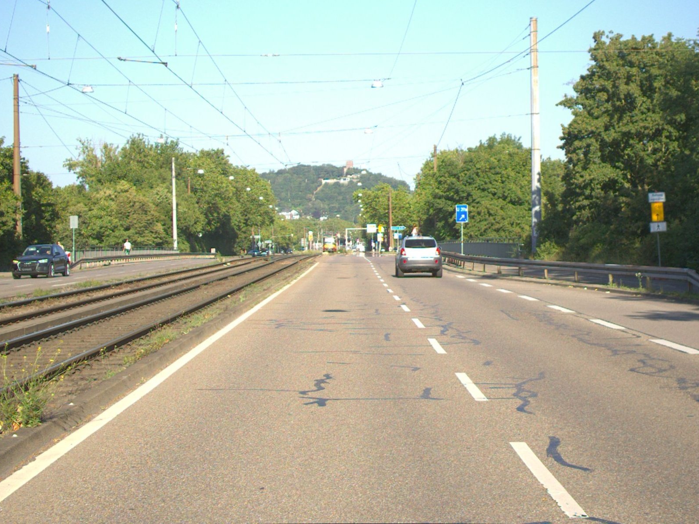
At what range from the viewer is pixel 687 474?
9835mm

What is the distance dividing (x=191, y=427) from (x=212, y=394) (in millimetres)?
2529

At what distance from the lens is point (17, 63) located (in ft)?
117

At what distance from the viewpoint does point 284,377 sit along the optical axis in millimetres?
16417

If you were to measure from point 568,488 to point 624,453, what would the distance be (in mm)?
1551

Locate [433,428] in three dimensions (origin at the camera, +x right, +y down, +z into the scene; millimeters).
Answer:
(676, 1337, 12077)

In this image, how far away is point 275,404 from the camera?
13.8 metres

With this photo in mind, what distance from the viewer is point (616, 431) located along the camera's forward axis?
39.5 ft

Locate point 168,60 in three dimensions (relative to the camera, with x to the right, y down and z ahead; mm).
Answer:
(-4346, -4792, 35960)

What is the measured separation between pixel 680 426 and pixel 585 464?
2441 millimetres

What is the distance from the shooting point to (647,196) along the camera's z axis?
5821 centimetres

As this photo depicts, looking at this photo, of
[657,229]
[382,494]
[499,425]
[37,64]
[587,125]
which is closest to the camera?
[382,494]

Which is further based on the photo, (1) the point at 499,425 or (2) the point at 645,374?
(2) the point at 645,374

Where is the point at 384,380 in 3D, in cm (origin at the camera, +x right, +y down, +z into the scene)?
(38, 128, 1625)

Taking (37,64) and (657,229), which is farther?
(657,229)

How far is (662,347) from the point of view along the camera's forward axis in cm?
2113

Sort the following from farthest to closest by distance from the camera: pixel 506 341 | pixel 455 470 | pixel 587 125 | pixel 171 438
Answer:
pixel 587 125 → pixel 506 341 → pixel 171 438 → pixel 455 470

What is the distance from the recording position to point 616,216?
6562 centimetres

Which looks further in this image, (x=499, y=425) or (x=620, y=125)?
(x=620, y=125)

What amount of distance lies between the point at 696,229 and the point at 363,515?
141 ft

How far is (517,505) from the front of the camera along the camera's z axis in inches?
339

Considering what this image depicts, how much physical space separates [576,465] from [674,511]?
1772 millimetres

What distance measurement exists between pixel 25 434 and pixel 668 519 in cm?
481
